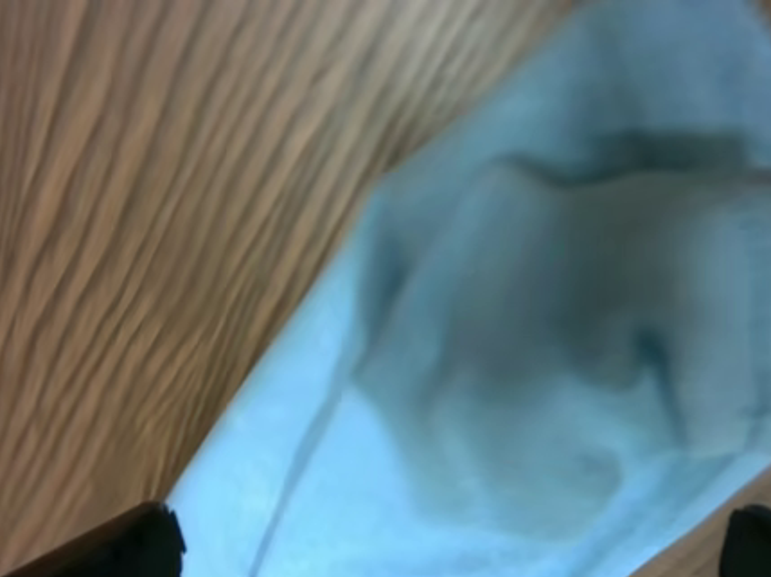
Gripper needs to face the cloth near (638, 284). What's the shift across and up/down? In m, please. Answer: Right by 0.036 m, up by 0.031 m
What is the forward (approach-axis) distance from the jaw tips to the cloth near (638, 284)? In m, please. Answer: 0.032 m
